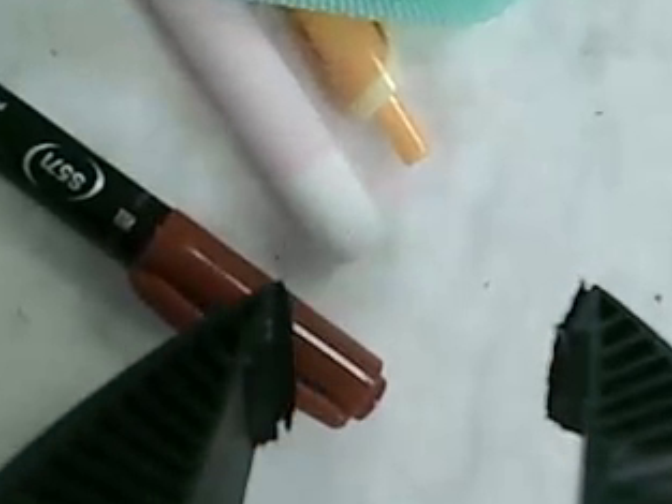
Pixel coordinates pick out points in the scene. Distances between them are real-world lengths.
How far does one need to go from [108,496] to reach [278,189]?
66 millimetres

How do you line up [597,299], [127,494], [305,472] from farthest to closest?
[305,472], [597,299], [127,494]

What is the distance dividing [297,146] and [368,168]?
1.3cm

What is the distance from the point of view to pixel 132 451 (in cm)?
10.2

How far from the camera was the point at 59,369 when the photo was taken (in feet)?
0.461

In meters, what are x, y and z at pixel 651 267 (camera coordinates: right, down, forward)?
(0.054, 0.003, 0.166)

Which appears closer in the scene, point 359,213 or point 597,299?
point 597,299

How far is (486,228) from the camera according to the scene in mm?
159

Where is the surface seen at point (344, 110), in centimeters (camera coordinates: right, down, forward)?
(0.1, -2.3, 15.5)

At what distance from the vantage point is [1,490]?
9.5 cm

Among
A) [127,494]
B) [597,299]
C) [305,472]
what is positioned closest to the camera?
[127,494]

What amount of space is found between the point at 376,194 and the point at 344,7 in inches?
1.20

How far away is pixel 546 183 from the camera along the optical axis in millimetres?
163

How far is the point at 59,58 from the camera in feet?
0.478

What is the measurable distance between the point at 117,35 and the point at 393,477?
0.080m

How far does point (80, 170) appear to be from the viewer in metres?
0.136

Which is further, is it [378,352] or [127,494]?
[378,352]

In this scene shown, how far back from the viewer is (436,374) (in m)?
0.154

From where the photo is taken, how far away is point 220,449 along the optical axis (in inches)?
4.26

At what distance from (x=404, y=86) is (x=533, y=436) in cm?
6.0

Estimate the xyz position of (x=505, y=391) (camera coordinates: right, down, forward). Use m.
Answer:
(0.027, 0.022, 0.157)

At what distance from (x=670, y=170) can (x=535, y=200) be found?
0.088ft
